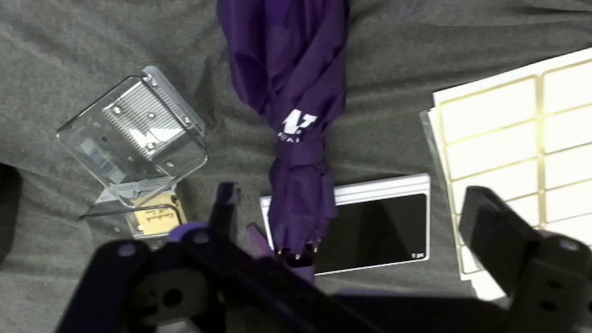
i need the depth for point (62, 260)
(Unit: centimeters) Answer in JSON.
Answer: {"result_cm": 52.8}
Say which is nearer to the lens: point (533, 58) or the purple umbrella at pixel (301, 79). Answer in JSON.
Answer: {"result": "purple umbrella at pixel (301, 79)"}
